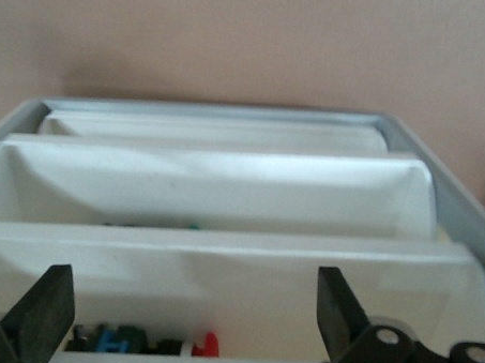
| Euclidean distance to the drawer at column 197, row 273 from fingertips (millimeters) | 31 |
